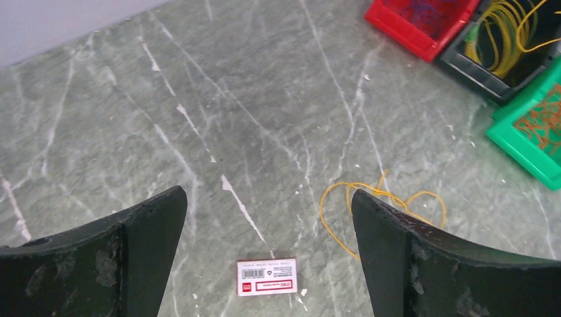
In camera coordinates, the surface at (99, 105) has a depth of 37.4 centimetres.
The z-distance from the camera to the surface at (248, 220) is 36.0 centimetres.
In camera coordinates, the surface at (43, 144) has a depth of 35.3 centimetres.
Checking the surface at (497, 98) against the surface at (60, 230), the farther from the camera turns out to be the surface at (497, 98).
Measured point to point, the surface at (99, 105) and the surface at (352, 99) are 35.0 centimetres apart.
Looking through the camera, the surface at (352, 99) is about 42.1 centimetres away.
